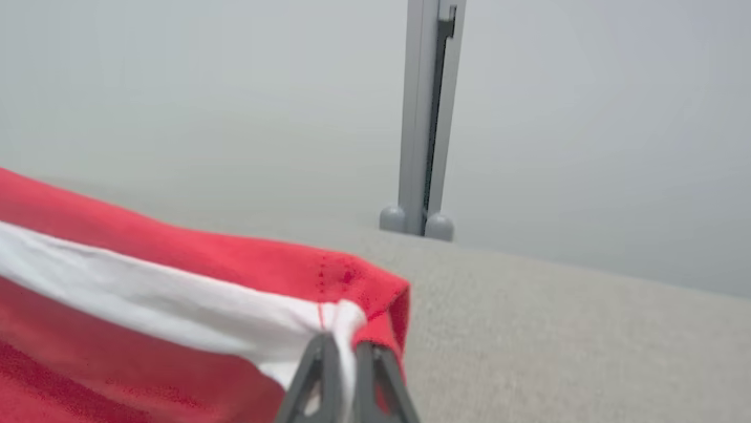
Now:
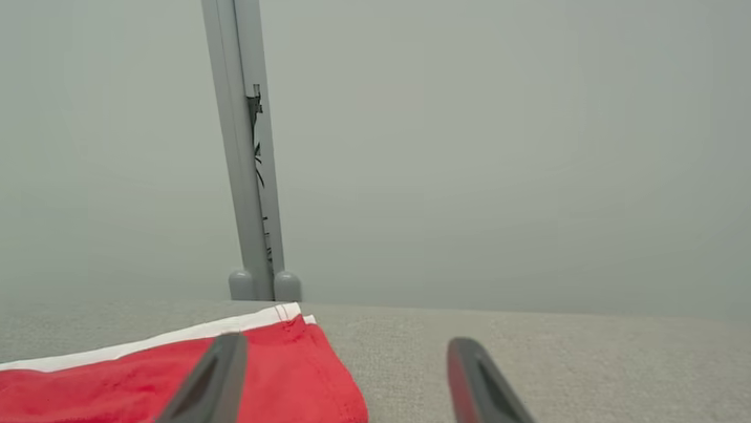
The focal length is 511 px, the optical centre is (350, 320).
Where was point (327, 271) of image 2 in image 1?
[484, 219]
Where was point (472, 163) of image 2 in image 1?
[680, 120]
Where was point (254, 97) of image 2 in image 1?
[448, 20]
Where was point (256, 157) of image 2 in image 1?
[436, 88]
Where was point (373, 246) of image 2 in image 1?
[541, 199]
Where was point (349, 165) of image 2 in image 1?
[536, 107]
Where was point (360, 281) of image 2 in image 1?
[516, 236]
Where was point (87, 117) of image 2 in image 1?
[272, 28]
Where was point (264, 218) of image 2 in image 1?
[429, 155]
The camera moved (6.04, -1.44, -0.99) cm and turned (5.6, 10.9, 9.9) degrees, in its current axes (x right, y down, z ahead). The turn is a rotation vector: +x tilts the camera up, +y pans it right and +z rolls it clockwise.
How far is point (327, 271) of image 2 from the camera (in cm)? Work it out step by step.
In image 1: (484, 219)
Lens distortion: small
With the camera's turn undone = (484, 219) rotated by (-5.6, -10.9, -9.9) degrees = (369, 260)
Shift in x = 369 - 327 = 42 px
Pixels from centre = 369 - 350 = 19 px
Depth = (focal length · move right - pixels from centre · move ahead) / shift = (511 · 6.04 - 19 · (-0.99)) / 42 = (3086.44 - (-18.81)) / 42 = 3105.25 / 42 = 73.9 cm
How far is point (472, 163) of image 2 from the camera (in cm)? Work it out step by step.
In image 1: (680, 120)
Lens distortion: too large to triangulate
Estimated depth ≈ 62.6 cm
